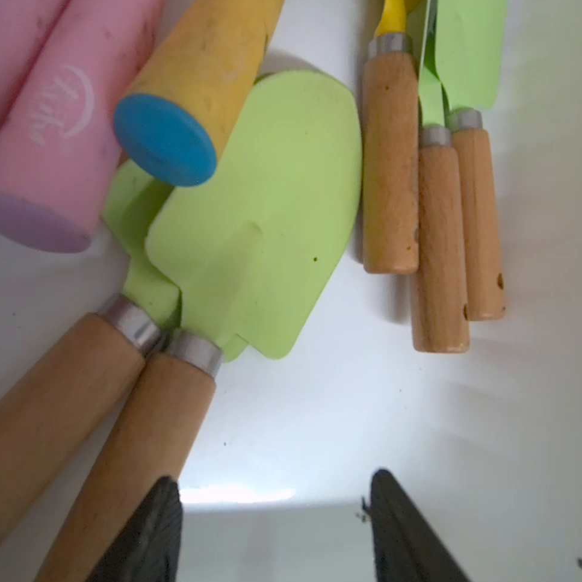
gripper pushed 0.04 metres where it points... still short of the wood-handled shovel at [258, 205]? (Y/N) Y
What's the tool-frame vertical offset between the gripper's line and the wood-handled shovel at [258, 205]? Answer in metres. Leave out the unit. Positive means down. -0.044
